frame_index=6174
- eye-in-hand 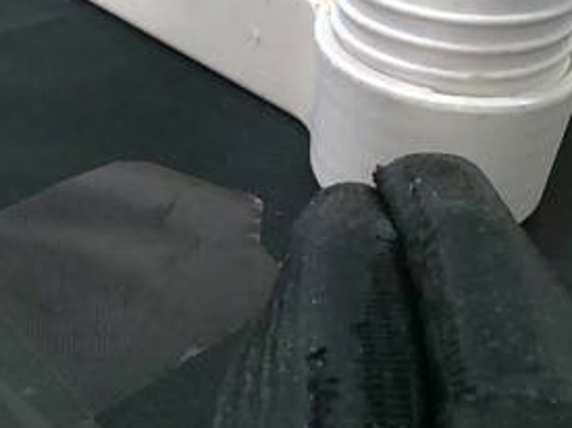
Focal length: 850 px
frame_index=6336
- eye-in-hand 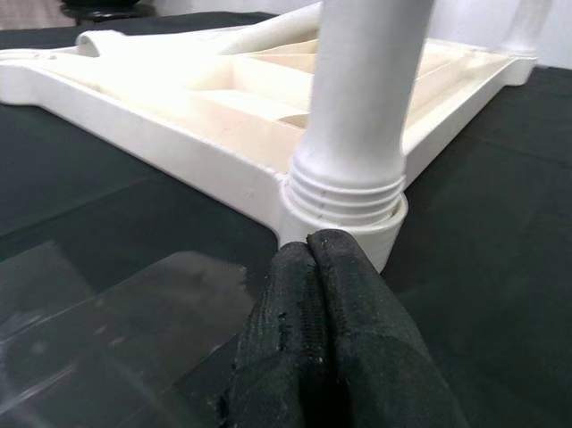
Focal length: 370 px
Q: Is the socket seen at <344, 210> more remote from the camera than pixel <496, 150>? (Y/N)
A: N
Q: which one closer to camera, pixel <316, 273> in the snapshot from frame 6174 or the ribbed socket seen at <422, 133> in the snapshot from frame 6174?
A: pixel <316, 273> in the snapshot from frame 6174
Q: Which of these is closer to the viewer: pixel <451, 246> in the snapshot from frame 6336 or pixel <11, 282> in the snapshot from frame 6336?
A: pixel <11, 282> in the snapshot from frame 6336
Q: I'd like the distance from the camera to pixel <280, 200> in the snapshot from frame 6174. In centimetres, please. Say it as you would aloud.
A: seventeen centimetres
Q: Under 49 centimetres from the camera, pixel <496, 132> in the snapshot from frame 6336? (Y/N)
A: Y
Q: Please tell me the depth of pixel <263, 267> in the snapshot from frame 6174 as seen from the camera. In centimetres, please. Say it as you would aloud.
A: fifteen centimetres
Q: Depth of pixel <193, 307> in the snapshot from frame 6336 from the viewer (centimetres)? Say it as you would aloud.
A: fourteen centimetres
